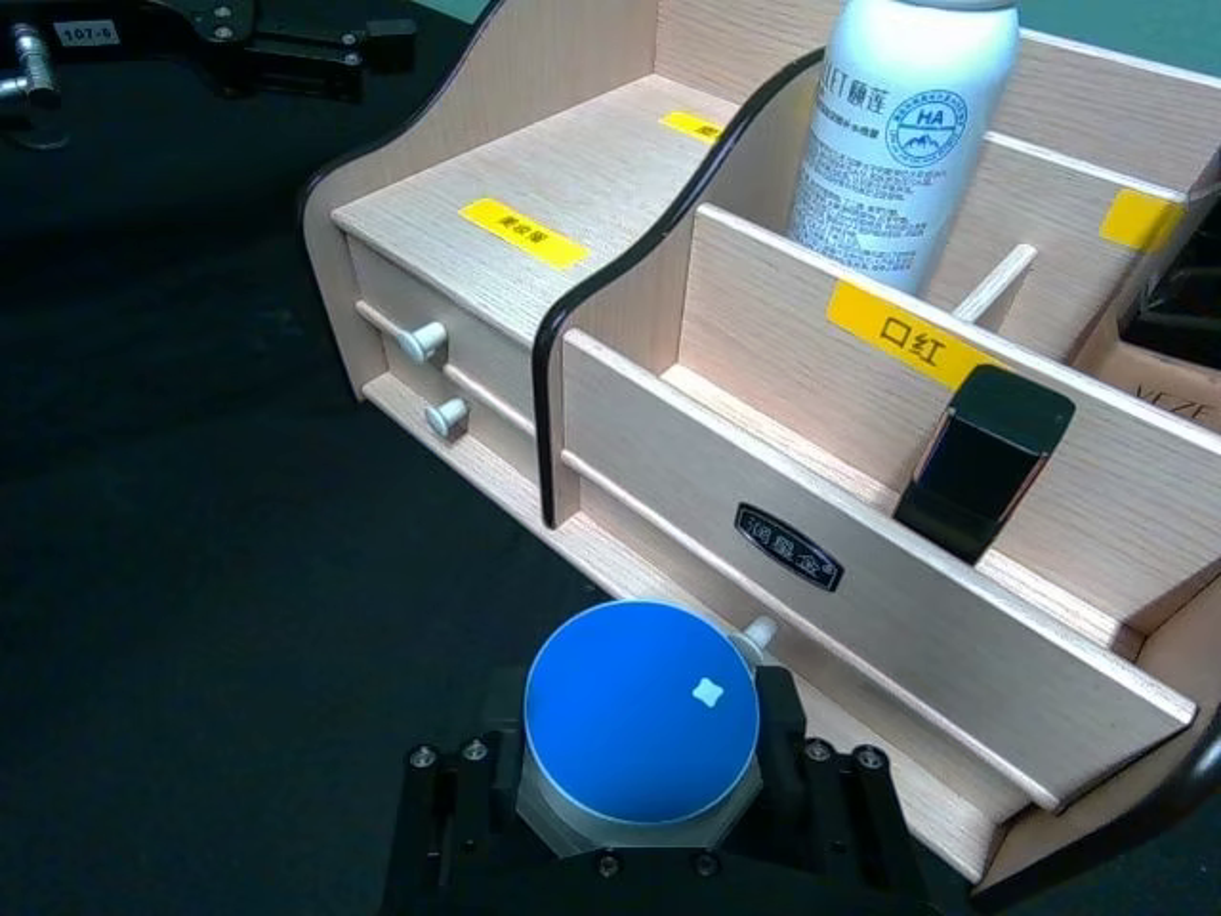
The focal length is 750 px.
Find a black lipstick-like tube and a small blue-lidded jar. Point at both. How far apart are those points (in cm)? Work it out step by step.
Black lipstick-like tube: at (987, 464), depth ~ 14.0 cm
Small blue-lidded jar: at (643, 712), depth ~ 16.2 cm
Gap across the image ~ 8.3 cm
Depth gap = 16.2 - 14.0 = 2.2 cm
Straight-line distance = sqrt(gap across the image**2 + depth gap**2) = sqrt(8.3**2 + 2.2**2) = 8.6 cm
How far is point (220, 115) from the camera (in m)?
0.49
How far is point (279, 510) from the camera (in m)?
0.27
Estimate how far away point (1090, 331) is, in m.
0.22
